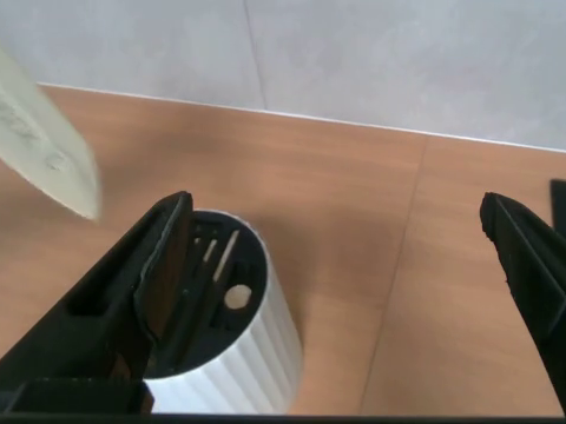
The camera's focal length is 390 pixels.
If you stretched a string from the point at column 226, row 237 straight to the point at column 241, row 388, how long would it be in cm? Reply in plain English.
Measured in 3D, the distance from the point at column 226, row 237 to the point at column 241, row 388 is 11.9 cm.
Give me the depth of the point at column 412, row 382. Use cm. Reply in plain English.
The depth of the point at column 412, row 382 is 42.9 cm.
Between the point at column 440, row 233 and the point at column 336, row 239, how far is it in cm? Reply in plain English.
The real-world distance between the point at column 336, row 239 and the point at column 440, row 233 is approximately 15.6 cm.
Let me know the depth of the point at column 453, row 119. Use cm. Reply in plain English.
The camera is separated from the point at column 453, row 119 by 65.8 cm.
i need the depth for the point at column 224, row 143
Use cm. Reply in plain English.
From where the picture was taken, the point at column 224, row 143 is about 78.4 cm away.
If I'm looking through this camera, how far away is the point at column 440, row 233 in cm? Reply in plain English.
Relative to the camera, the point at column 440, row 233 sits at a depth of 56.0 cm.
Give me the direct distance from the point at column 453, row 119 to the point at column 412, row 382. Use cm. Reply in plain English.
The distance of the point at column 453, row 119 from the point at column 412, row 382 is about 45.3 cm.
